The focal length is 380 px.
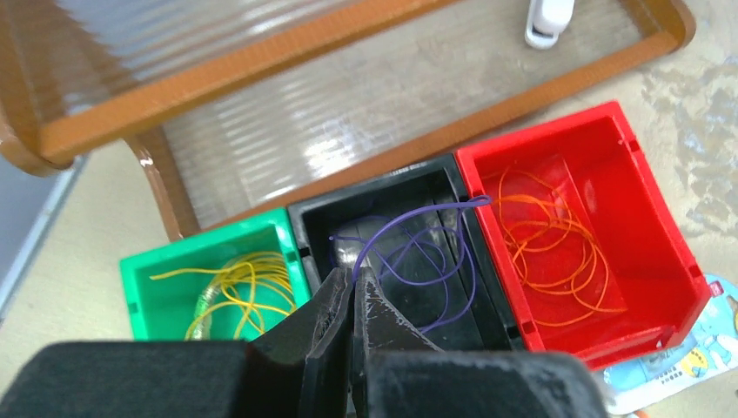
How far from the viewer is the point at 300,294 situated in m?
0.24

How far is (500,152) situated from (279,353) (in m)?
0.23

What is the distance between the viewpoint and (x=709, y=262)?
0.33m

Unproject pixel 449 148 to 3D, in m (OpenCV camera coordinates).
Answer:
(0.066, -0.056, 0.329)

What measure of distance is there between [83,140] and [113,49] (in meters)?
0.19

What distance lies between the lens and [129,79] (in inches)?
12.59

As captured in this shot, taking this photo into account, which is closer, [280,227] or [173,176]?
[280,227]

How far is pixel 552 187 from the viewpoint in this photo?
327 millimetres

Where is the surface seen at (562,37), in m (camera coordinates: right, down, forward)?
(0.188, -0.175, 0.370)

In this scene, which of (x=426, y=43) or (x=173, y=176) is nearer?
(x=173, y=176)

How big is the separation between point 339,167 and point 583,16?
0.954ft

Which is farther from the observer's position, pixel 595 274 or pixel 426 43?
pixel 426 43

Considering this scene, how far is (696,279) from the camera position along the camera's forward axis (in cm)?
23.4

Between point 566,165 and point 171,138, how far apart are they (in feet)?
1.19

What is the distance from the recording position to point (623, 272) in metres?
0.29

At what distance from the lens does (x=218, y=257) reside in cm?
27.7

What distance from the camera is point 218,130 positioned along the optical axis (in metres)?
0.35

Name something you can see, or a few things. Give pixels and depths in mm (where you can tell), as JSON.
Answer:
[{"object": "purple cable", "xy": [393, 223]}, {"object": "yellow cable", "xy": [247, 282]}, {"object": "black bin", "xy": [374, 186], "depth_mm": 254}, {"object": "red bin", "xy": [647, 230], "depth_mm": 255}, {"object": "green bin", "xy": [209, 246], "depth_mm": 255}, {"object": "orange cable", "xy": [549, 236]}]
